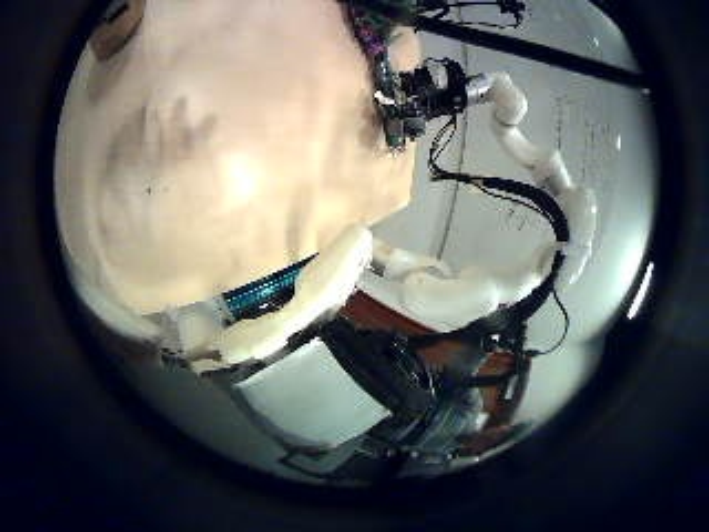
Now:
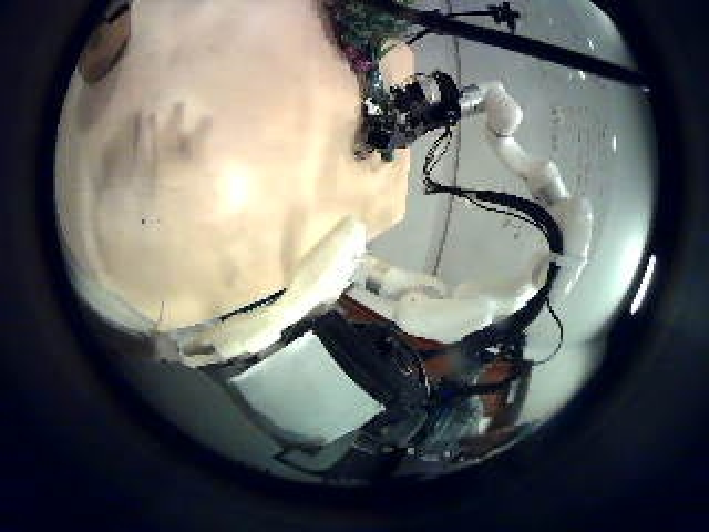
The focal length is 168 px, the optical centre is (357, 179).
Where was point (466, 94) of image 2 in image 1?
[473, 82]
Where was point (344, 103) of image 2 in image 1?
[351, 87]
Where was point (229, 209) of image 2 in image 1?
[236, 192]
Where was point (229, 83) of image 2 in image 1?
[235, 65]
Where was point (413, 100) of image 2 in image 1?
[421, 85]
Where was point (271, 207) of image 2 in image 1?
[278, 190]
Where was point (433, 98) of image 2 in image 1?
[440, 84]
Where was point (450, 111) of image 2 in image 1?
[457, 98]
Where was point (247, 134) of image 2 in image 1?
[253, 116]
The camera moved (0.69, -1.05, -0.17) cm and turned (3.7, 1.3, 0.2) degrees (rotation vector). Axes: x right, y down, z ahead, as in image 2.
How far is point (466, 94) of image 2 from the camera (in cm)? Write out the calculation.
In image 1: (473, 82)
Lens distortion: too large to triangulate
Depth by eye ~ 33.0 cm
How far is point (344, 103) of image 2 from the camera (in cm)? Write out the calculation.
In image 1: (351, 87)
Lens distortion: too large to triangulate
Depth by eye ~ 36.8 cm
